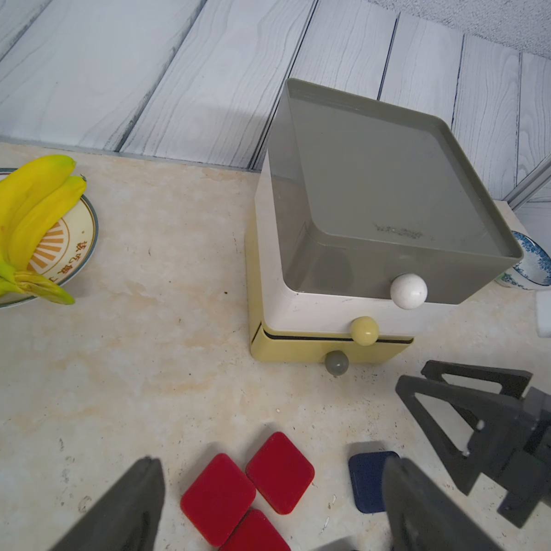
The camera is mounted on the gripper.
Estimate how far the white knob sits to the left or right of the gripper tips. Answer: 11.6 centimeters right or so.
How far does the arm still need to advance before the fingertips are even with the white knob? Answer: Roughly 16.1 centimeters.
